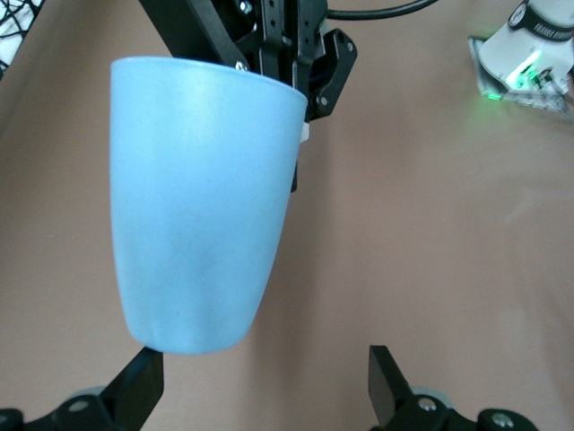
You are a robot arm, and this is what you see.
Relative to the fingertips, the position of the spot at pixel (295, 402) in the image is lower.
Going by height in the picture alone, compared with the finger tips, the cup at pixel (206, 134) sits higher.
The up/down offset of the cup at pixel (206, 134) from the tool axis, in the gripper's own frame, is 3.8 inches up.
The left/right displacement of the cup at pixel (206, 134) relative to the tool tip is 0.8 inches to the left.
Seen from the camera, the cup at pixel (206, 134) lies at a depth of 5.0 inches.
